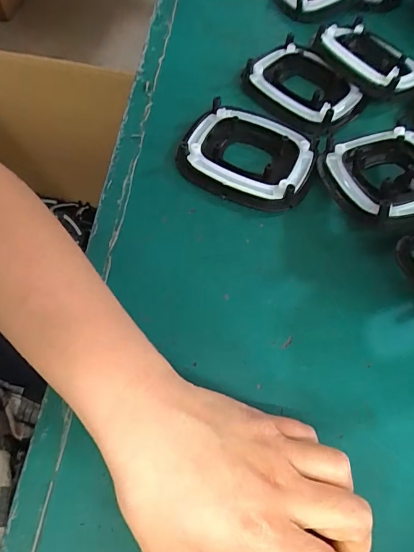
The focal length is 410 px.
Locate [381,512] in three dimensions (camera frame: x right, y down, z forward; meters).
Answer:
(0.097, 0.131, 0.227)

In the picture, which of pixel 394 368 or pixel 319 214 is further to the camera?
pixel 319 214

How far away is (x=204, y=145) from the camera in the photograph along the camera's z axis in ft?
1.087

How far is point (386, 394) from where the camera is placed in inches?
10.18

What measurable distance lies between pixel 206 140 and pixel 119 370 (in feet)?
0.689

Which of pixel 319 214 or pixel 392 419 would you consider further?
pixel 319 214

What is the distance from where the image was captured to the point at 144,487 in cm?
18.3

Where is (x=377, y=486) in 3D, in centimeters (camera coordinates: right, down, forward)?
(9.7, 12.0, 23.2)

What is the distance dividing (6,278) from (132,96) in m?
0.227

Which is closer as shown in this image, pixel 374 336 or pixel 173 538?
pixel 173 538

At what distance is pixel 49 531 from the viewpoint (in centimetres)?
21.6

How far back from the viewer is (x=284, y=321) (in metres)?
0.277

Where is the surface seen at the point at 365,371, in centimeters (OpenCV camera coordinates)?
(10.3, 6.2, 26.5)

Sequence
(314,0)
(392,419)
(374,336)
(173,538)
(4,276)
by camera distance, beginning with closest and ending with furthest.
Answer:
(173,538) → (4,276) → (392,419) → (374,336) → (314,0)

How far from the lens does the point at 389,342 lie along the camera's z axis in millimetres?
276

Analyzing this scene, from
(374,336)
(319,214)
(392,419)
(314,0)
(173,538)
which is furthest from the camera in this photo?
(314,0)

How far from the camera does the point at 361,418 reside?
25.0 centimetres

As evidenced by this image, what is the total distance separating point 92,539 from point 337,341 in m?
0.185

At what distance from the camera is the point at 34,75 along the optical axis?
0.784m

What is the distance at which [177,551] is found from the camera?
0.593 ft

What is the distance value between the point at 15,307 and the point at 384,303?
23.8 cm

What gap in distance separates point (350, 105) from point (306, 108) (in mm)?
42

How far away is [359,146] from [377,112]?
0.228 feet
